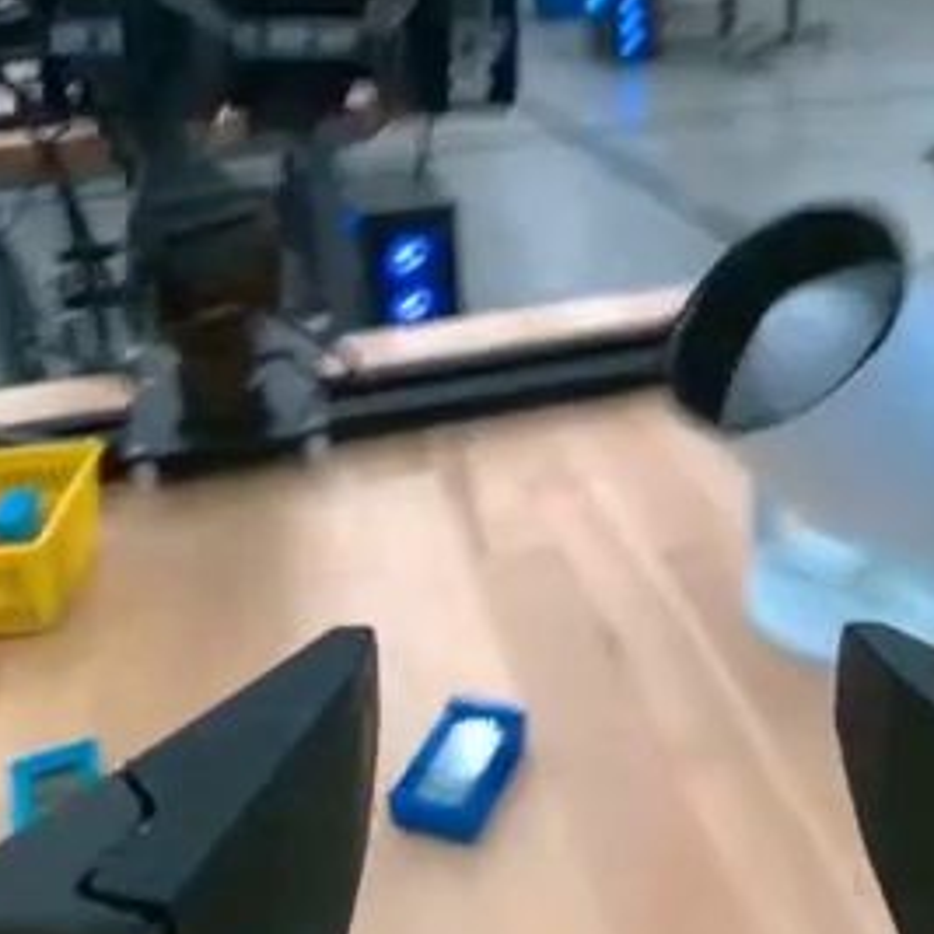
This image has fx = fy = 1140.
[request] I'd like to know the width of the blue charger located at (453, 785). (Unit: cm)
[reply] 3.7 cm
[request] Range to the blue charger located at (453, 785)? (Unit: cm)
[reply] 43.6 cm
